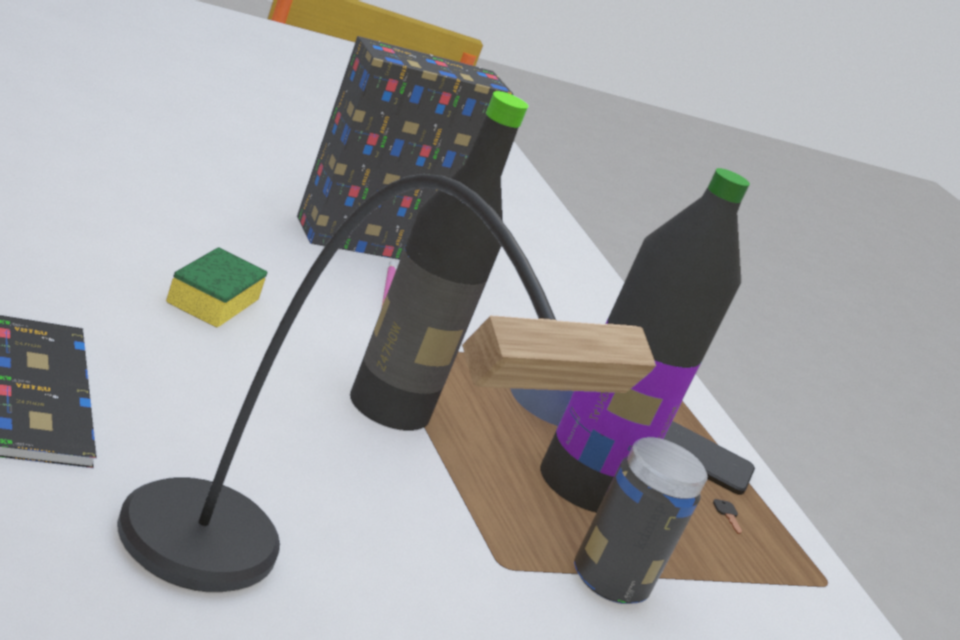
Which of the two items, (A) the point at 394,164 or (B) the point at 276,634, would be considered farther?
(A) the point at 394,164

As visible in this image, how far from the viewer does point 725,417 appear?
4.796 ft

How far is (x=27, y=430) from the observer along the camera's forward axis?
38.78 inches

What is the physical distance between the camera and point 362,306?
1.379m

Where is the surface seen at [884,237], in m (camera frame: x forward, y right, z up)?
(5.883, 1.740, 0.355)

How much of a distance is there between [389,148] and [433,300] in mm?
346

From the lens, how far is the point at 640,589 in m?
1.071

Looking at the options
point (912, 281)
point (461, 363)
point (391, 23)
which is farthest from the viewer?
point (912, 281)

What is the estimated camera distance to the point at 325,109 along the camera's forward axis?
186.3cm

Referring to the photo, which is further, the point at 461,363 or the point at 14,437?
the point at 461,363

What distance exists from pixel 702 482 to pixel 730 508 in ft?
0.820

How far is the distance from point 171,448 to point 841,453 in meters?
2.988

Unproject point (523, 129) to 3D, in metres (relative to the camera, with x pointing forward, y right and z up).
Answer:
(5.343, 0.170, 0.744)

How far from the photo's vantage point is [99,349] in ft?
3.716

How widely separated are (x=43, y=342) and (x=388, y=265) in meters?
0.464

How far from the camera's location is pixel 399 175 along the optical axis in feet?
4.775

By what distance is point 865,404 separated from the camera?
162.74 inches
